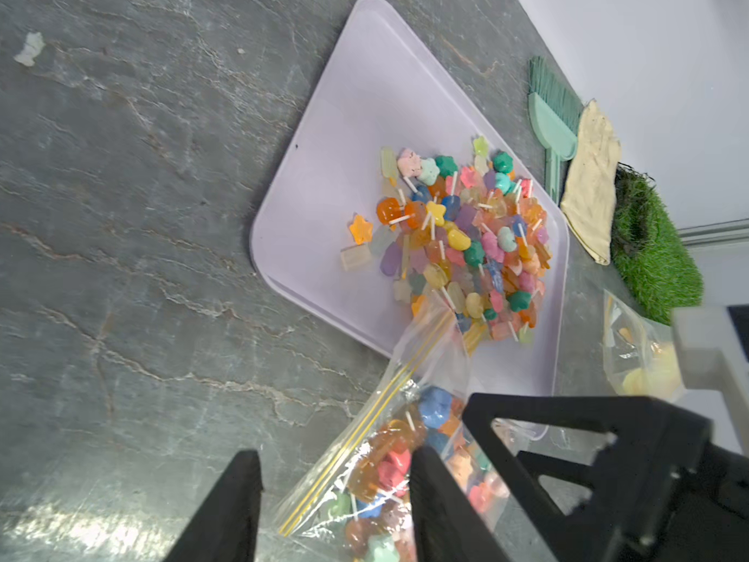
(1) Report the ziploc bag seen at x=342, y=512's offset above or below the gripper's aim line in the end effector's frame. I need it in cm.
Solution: The TCP, moving up or down in the end effector's frame to center on the ziploc bag seen at x=342, y=512, needs to go 16.7 centimetres down.
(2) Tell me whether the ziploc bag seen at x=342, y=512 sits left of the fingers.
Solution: no
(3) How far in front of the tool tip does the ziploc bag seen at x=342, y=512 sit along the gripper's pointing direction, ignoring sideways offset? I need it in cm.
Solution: The ziploc bag seen at x=342, y=512: 8.8 centimetres.
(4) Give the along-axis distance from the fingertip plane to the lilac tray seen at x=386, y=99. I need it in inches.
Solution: Roughly 11.4 inches ahead of the tips.
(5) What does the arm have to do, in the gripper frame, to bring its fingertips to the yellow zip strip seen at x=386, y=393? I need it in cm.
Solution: You'd move 4.5 centimetres to the right, 11.7 centimetres down and 14.1 centimetres forward.
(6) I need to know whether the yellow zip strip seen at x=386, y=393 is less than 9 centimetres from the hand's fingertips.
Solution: no
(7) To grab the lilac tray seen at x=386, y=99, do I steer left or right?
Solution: right
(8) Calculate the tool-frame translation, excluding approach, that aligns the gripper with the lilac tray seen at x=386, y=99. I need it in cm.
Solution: The sideways and vertical offset from the gripper's axis to the lilac tray seen at x=386, y=99 is 5.3 centimetres to the right and 6.3 centimetres up.
